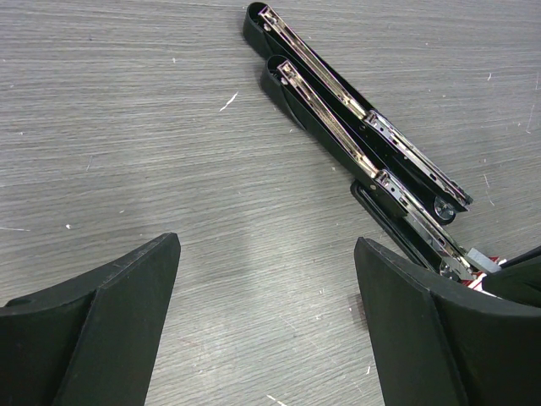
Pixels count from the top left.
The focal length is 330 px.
I want the one farther from the camera, point x=381, y=265 or point x=169, y=275.
A: point x=381, y=265 B: point x=169, y=275

B

I'd like the distance from the camera to point x=377, y=125.
A: 12.1 inches B: 19.4 inches C: 50.1 inches D: 31.2 inches

A

Point x=423, y=277 vs point x=342, y=141, which is nearer the lens?
A: point x=423, y=277 B: point x=342, y=141

A

Work out how far point x=148, y=117 is from the camera's viewpoint.
A: 20.8 inches B: 42.0 inches C: 10.3 inches D: 5.1 inches

C

Estimate depth: point x=204, y=314.
A: 5.8 inches B: 3.4 inches C: 1.9 inches D: 10.1 inches

D

